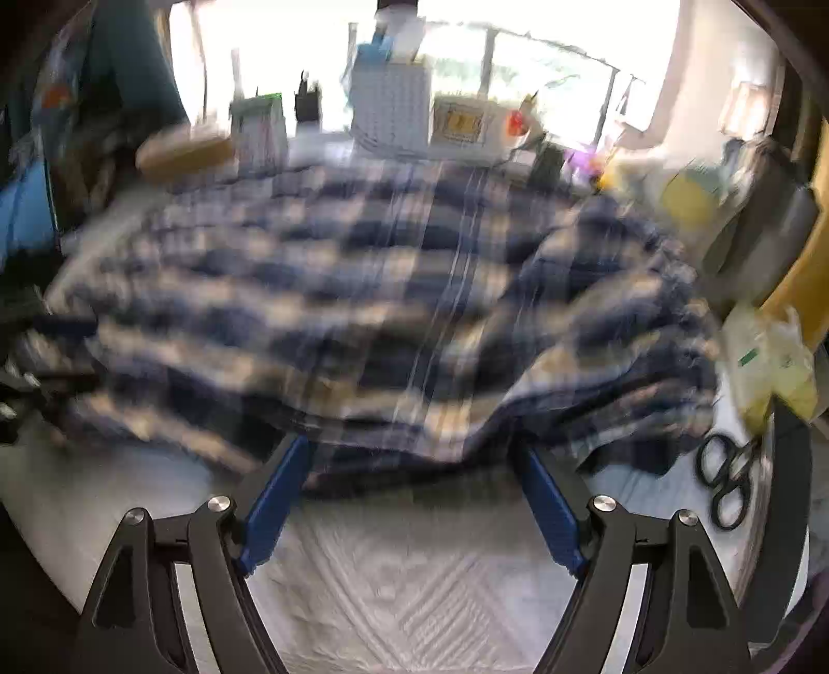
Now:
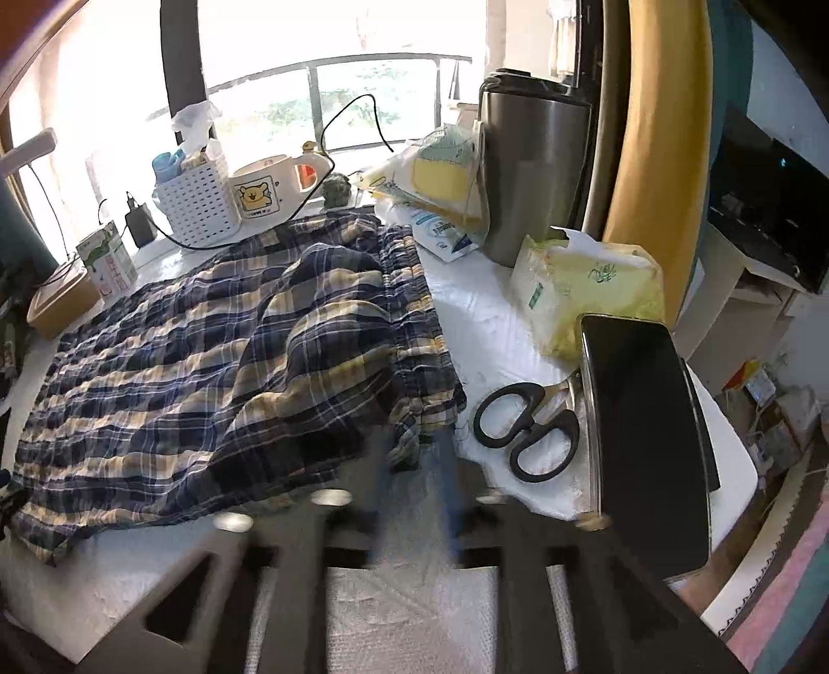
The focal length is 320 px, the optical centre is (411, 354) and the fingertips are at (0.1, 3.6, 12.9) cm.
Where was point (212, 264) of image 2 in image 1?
[435, 169]
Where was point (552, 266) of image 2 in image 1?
[768, 339]
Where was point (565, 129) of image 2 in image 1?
[804, 213]
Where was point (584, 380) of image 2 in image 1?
[764, 450]
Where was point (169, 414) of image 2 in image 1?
[354, 322]
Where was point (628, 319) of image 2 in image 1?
[790, 410]
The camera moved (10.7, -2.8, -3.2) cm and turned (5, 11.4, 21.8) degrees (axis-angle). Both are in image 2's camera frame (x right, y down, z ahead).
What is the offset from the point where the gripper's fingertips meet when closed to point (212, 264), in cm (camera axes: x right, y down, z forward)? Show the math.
In image 1: (435, 169)
Lens distortion: too large to triangulate
Depth ≈ 25.4 cm
Right of the camera ≈ -19.0 cm
Down from the camera ≈ -8.6 cm
Offset = (right, down, depth) − fingertips = (-19.0, -8.6, 25.4) − (0.1, 3.6, 12.9) = (-19.1, -12.2, 12.5) cm
Between the fingers? no
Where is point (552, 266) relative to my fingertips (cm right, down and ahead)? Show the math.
In image 1: (768, 339)
Lens distortion: too large to triangulate
Depth ≈ 19.1 cm
Right of the camera ≈ 9.3 cm
Down from the camera ≈ -5.8 cm
Offset = (right, down, depth) − fingertips = (9.3, -5.8, 19.1) − (0.1, 3.6, 12.9) = (9.2, -9.4, 6.2) cm
Between the fingers? no
